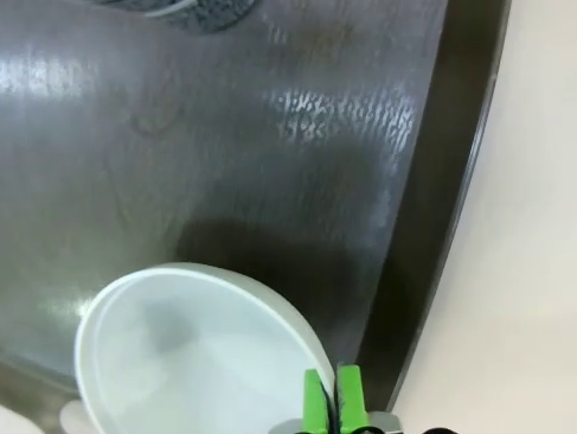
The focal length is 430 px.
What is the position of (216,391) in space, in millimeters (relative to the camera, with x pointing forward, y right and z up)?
(164, -30, -71)

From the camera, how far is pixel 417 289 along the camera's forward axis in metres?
0.191

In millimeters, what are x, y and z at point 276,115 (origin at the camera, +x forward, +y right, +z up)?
(166, -5, 40)

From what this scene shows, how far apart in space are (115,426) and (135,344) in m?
0.038

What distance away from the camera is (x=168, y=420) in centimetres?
16.2

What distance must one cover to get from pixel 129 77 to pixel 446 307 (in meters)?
0.177

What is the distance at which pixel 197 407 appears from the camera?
0.164 meters

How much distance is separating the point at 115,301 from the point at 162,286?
19 millimetres

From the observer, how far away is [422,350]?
203mm

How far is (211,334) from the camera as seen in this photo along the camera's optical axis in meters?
0.160

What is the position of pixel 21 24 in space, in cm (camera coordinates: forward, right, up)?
(15.3, -12.0, 8.6)

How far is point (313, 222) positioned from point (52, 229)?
4.71 inches

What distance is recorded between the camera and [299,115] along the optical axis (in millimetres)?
166

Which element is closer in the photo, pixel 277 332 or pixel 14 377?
pixel 277 332

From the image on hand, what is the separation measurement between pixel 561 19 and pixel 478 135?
0.244 feet

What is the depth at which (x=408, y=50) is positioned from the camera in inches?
6.29

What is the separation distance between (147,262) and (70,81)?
0.284 ft

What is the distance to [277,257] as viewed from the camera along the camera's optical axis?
0.186m

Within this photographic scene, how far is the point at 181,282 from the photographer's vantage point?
15.1 centimetres
